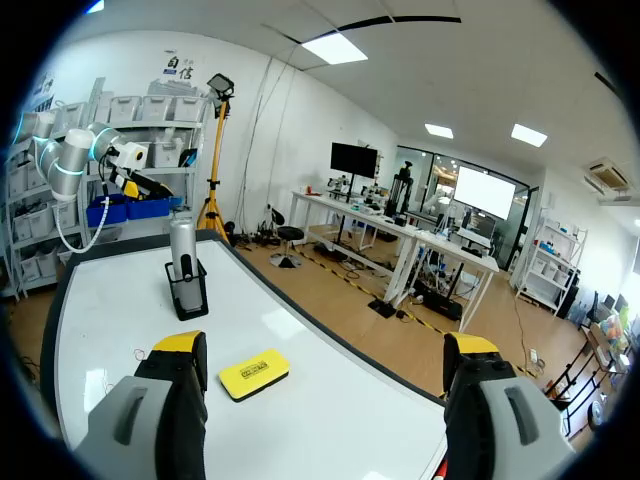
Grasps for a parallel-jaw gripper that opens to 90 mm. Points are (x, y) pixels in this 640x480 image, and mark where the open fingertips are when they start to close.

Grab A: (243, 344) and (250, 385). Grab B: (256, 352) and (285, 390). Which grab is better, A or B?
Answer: B

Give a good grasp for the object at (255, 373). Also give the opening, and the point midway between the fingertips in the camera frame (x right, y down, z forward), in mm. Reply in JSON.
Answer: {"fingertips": [[239, 361], [271, 397]], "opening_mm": 86, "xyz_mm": [-110, 207, 265]}

